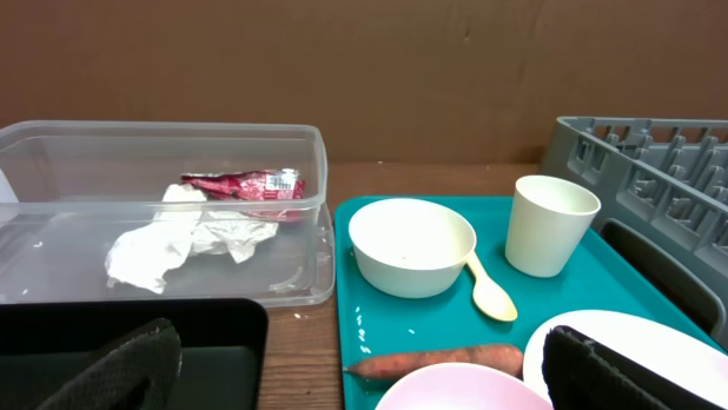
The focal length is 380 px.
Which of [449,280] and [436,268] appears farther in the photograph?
[449,280]

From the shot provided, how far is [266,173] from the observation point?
1.483ft

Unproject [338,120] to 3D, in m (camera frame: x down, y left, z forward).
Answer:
(-0.130, 0.039, 0.592)

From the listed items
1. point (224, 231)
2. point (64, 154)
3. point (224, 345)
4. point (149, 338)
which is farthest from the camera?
point (64, 154)

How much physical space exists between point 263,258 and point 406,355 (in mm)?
178

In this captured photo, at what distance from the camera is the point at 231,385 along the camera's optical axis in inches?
10.36

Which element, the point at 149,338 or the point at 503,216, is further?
the point at 503,216

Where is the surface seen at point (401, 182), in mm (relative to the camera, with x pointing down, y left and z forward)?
(-34, -55, 571)

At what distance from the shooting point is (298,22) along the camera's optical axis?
1.693 ft

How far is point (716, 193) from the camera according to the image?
0.543 metres

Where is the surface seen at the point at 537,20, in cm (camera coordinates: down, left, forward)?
(-26.7, -25.1, 55.0)

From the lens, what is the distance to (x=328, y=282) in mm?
353

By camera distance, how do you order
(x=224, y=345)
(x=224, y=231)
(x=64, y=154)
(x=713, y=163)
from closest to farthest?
(x=224, y=345), (x=224, y=231), (x=64, y=154), (x=713, y=163)

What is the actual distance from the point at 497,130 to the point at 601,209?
0.222 meters

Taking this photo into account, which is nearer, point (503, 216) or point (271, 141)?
point (271, 141)

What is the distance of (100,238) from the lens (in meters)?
0.338

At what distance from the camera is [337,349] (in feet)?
0.988

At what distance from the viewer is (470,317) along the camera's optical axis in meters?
0.334

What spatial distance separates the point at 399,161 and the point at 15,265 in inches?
19.49

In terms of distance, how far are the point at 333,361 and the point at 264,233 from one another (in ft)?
0.397

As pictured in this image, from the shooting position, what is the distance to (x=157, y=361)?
0.086m

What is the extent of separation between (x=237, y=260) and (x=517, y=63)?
494 mm

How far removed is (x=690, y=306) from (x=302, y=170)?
0.419 meters
